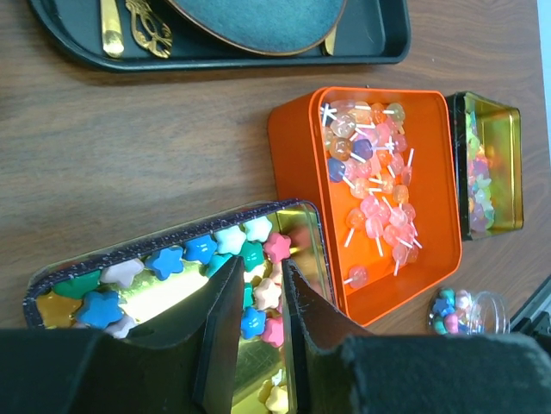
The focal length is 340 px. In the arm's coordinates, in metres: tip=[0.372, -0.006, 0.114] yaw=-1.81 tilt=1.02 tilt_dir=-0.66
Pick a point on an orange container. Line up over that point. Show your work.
Orange container: at (299, 154)
Going straight down, the gripper lands at: (191, 252)
Gap right in the picture ≈ 0.074 m
Gap up in the picture ≈ 0.071 m
Picture right, in the arm's axes = (cos(yaw), sin(yaw)) = (cos(-1.81), sin(-1.81)) = (-0.237, -0.972)
Picture up, in the arm's axes = (-sin(yaw), cos(yaw)) = (0.972, -0.237)
Move = gap right · picture right + gap up · picture up = 0.074 · (-0.237, -0.972) + 0.071 · (0.972, -0.237) = (0.051, -0.089) m
Target = tip + move = (0.372, -0.006) + (0.051, -0.089) = (0.423, -0.095) m
Distance to move = √(0.051² + (-0.089)²) = 0.103 m
Lined up before moving (within 0.02 m)? 0.103 ≥ 0.02, so no
